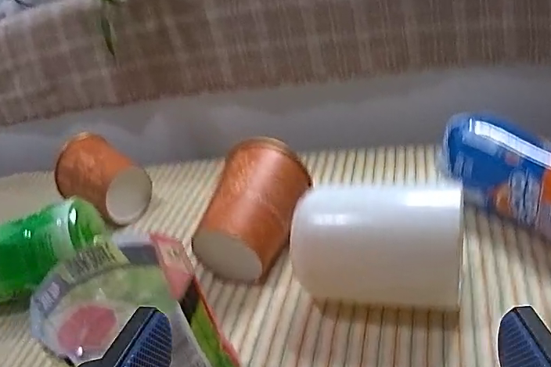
Prompt: If the green plastic bottle at pixel (6, 260) slides left in the image, does the sideways gap between it and the plain white plastic cup get smaller?
Response: No

Prompt: Suppose an object were set at the exact midpoint of the green plastic bottle at pixel (6, 260) and the plain white plastic cup. Would it show up left of the green plastic bottle at pixel (6, 260) in the image?
Response: No

